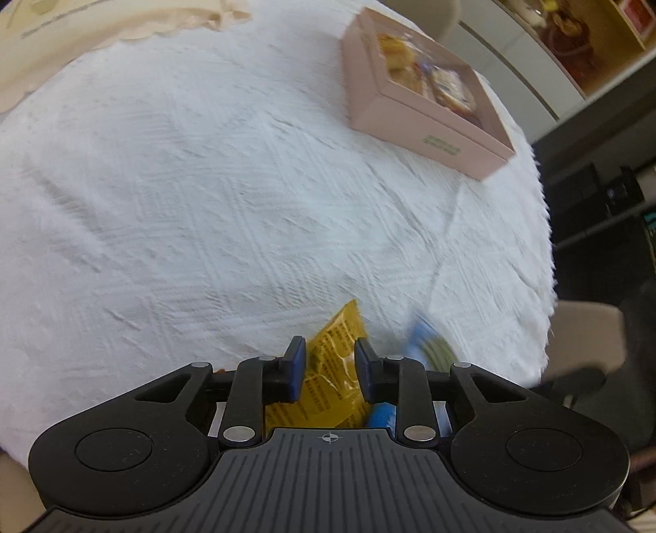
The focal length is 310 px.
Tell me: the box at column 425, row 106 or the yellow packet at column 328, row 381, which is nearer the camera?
The yellow packet.

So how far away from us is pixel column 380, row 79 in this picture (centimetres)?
23.1 cm.

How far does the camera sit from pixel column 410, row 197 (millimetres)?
275 mm.

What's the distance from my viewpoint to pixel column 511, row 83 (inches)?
37.7 in.

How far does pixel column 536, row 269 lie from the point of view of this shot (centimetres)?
34.9 cm.

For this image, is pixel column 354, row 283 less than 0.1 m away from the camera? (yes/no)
No.

